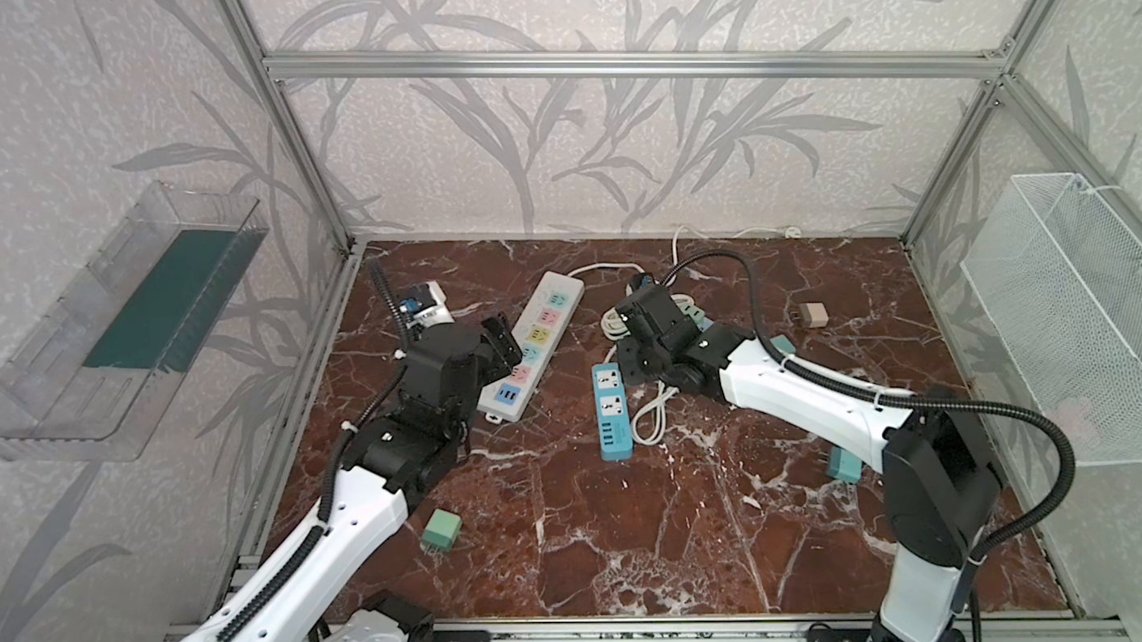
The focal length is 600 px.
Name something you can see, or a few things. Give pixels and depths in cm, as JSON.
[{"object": "pink adapter", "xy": [815, 316], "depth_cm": 109.1}]
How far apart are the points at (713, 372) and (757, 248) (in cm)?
67.6
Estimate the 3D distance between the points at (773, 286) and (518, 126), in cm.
57.5
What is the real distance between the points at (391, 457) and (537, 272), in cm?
68.0
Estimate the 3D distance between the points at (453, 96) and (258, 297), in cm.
47.3
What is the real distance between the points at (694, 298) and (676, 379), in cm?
49.0
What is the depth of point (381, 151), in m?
1.123
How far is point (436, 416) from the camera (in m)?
0.574
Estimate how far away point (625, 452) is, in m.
0.932
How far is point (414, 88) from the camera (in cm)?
102.4
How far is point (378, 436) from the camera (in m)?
0.558
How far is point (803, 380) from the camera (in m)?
0.563
